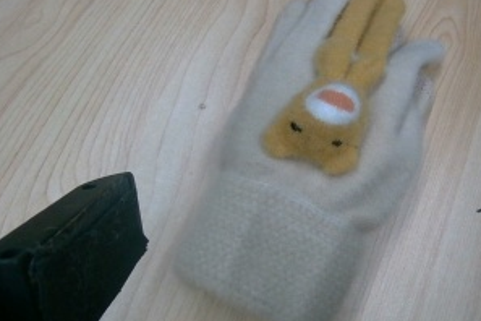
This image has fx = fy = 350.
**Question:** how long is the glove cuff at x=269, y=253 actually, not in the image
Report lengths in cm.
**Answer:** Around 7.1 centimeters

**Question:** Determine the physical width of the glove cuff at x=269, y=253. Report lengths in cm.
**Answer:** Around 5.0 centimeters

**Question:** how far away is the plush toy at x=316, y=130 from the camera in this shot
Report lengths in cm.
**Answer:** Around 14.0 centimeters

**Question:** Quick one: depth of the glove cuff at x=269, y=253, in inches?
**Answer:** Around 5.5 inches

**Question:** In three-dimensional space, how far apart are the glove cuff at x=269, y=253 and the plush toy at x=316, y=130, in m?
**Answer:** Around 0.052 meters

